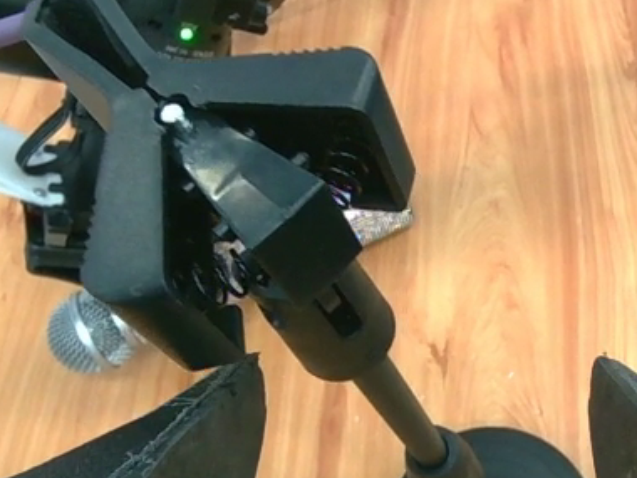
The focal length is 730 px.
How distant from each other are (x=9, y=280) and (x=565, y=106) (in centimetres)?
42.4

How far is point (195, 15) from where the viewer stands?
1.031 ft

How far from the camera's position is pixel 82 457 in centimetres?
9.6

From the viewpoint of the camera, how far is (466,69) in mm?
535

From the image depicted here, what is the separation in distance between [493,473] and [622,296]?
0.13 metres

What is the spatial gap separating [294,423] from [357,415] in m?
0.04

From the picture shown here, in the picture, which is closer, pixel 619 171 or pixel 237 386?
pixel 237 386

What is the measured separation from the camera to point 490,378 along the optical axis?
0.40 metres

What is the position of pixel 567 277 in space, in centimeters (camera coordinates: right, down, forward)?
(14.9, 2.3, 41.8)

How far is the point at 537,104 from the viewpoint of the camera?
19.53 inches

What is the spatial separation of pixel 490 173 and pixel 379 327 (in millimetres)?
346

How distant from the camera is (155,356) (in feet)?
1.61

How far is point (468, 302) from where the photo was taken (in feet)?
1.42

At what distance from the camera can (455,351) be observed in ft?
1.37

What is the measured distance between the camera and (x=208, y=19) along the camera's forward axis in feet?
1.04

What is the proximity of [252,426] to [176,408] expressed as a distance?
0.091 ft

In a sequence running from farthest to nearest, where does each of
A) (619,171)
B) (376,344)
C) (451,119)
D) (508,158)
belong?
1. (451,119)
2. (508,158)
3. (619,171)
4. (376,344)

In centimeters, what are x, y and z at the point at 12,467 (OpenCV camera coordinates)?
(-19.1, 14.5, 48.3)

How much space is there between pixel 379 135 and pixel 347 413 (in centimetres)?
33.8

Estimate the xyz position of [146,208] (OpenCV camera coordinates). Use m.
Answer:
(-0.024, -0.004, 0.108)

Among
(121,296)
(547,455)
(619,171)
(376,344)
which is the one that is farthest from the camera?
(619,171)

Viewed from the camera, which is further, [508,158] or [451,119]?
[451,119]

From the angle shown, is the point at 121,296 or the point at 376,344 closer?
the point at 121,296
